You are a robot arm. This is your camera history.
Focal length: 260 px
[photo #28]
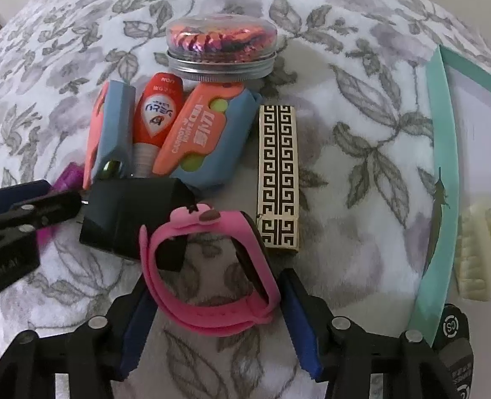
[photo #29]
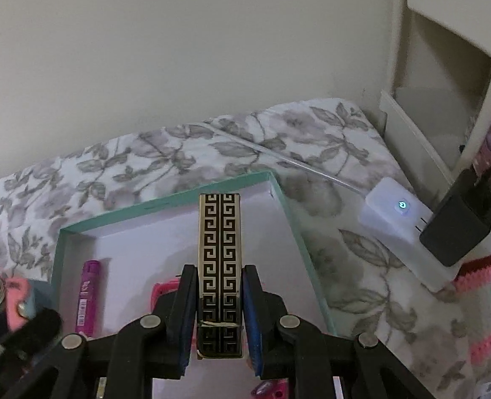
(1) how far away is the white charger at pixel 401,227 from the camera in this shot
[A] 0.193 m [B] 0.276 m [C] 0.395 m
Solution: A
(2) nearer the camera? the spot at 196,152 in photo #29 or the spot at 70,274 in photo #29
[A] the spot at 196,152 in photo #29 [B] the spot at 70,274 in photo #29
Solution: B
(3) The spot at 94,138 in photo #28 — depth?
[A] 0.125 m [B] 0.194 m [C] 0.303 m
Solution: A
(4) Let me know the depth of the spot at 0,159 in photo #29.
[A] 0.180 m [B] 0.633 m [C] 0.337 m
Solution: C
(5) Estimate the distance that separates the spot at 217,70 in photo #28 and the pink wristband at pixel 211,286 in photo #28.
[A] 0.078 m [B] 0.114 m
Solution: B
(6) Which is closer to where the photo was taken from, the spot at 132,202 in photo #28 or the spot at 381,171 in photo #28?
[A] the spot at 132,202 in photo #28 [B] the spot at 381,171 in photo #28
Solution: A
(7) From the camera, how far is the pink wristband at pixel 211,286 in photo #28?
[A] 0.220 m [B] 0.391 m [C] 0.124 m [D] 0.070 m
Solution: C
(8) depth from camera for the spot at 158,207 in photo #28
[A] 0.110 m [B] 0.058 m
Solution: A
